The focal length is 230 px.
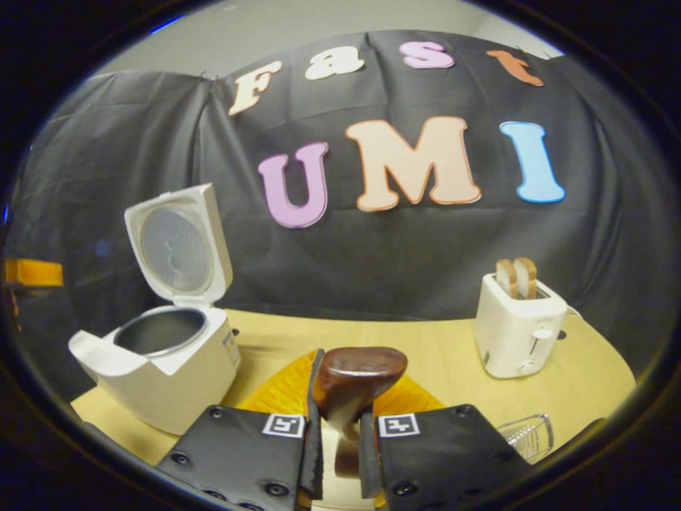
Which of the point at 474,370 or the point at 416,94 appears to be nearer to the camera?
the point at 474,370

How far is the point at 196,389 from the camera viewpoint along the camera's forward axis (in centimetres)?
21.4

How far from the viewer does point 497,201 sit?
1.709 feet

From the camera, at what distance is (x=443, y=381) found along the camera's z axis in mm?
326

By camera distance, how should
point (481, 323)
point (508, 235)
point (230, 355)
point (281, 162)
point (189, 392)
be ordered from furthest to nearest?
point (281, 162) → point (508, 235) → point (481, 323) → point (230, 355) → point (189, 392)

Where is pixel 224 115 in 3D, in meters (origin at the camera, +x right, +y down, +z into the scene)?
(-0.541, -0.748, 0.766)

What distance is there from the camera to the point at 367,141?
611 millimetres

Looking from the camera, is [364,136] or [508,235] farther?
[364,136]

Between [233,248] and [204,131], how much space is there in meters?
0.663

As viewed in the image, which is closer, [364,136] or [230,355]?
[230,355]

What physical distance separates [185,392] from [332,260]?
1.948 ft

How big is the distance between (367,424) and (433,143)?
28.04 inches

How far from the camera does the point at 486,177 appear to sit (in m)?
0.521

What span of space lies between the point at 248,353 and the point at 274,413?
0.493 m

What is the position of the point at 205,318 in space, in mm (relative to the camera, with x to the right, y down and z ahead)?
(-229, 119, 323)

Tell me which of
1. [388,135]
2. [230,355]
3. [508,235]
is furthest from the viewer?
[388,135]

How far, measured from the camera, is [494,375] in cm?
29.0

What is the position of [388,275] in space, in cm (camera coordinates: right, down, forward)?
(14.5, 6.7, 67.4)

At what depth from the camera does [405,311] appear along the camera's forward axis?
67.7cm

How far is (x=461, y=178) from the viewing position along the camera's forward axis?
548mm

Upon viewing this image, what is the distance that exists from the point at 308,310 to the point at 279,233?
0.329 metres

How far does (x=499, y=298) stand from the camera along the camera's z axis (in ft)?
1.069

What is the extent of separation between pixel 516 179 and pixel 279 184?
77.4 cm
